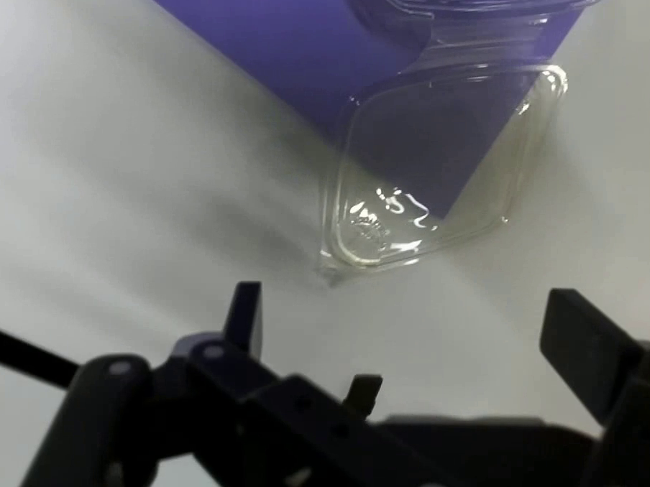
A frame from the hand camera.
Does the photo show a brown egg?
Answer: No
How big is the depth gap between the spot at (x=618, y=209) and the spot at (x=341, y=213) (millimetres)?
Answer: 141 mm
